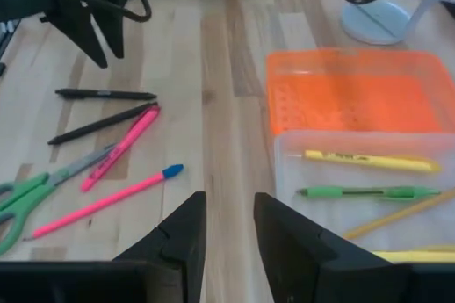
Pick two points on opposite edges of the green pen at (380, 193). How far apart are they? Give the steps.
Physical size: about 14.1 cm
Endpoints: (299, 193), (438, 193)
Size in pixels = 438 - 299 = 139 px
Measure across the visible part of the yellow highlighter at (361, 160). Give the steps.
Physical size: about 14.4 cm
Endpoints: (304, 155), (440, 167)
Size in pixels = sqrt((440 - 304)^2 + (167 - 155)^2) = 137 px
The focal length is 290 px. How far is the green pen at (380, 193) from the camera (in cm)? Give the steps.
Depth = focal length * physical size / size in pixels = 290 * 14.1 / 139 = 29.4 cm
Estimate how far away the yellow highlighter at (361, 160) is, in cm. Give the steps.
Depth = focal length * physical size / size in pixels = 290 * 14.4 / 137 = 30.5 cm
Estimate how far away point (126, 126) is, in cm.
36.6
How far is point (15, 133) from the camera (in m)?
0.369
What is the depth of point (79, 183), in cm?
32.6
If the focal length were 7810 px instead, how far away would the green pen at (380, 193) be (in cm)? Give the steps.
Depth = focal length * physical size / size in pixels = 7810 * 14.1 / 139 = 792.2 cm
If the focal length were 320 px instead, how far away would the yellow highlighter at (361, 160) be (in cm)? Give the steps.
Depth = focal length * physical size / size in pixels = 320 * 14.4 / 137 = 33.6 cm
